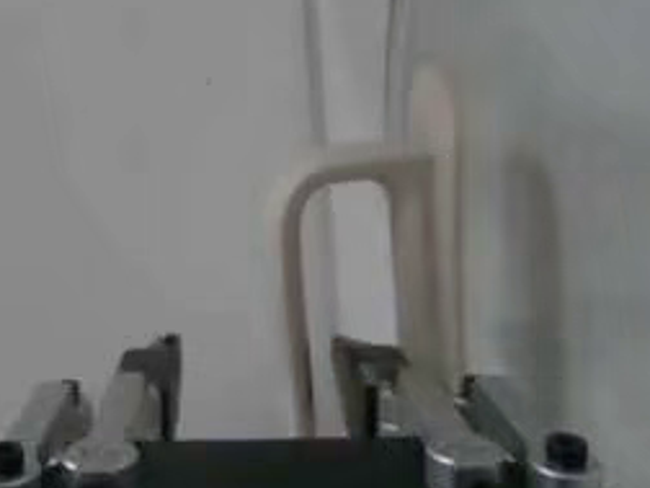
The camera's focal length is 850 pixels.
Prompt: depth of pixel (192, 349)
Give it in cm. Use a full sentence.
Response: The depth of pixel (192, 349) is 58.0 cm.

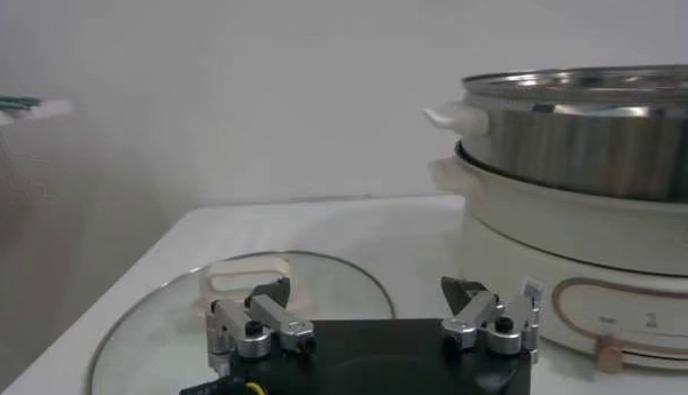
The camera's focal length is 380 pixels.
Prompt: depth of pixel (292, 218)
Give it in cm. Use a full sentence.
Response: The depth of pixel (292, 218) is 63.0 cm.

